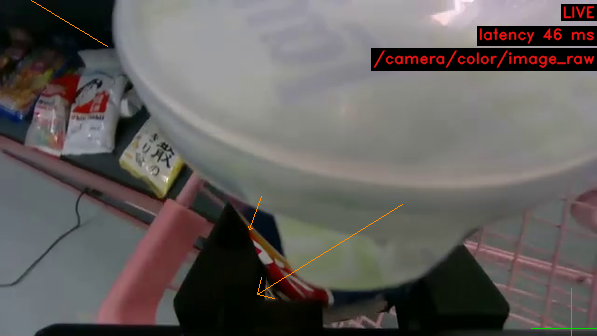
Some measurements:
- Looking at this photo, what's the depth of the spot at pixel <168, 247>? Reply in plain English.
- Somewhere near 17 centimeters.
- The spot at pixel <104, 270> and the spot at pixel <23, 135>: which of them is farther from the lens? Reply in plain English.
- The spot at pixel <104, 270> is deeper.
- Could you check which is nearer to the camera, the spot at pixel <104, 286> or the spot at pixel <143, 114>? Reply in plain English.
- The spot at pixel <143, 114> is nearer the lens.
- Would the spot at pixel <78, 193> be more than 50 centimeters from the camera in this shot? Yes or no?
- yes
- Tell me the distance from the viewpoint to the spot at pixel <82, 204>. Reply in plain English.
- The camera is 121 centimeters from the spot at pixel <82, 204>.
